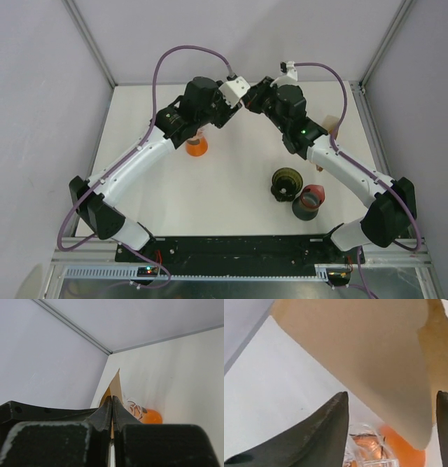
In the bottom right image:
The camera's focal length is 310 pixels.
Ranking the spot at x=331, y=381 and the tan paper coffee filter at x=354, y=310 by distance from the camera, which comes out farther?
the spot at x=331, y=381
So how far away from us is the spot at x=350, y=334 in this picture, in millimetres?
approximately 143 mm
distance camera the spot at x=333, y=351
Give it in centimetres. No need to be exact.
approximately 16 cm
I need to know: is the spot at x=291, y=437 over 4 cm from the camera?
yes
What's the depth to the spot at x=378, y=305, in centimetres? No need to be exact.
approximately 12 cm
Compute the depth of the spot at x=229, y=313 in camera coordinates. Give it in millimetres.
approximately 582 mm
